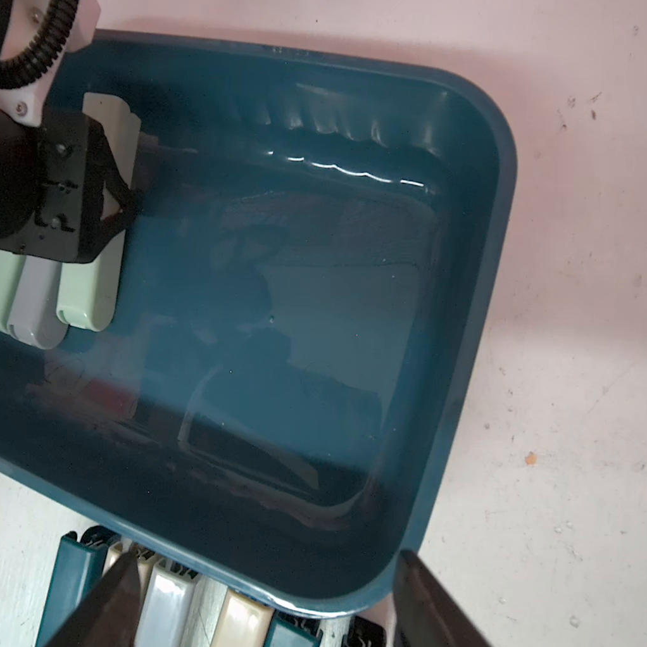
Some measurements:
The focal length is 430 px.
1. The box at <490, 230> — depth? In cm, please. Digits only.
18.9
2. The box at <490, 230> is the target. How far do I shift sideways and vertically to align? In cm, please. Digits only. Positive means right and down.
9.5, -4.1
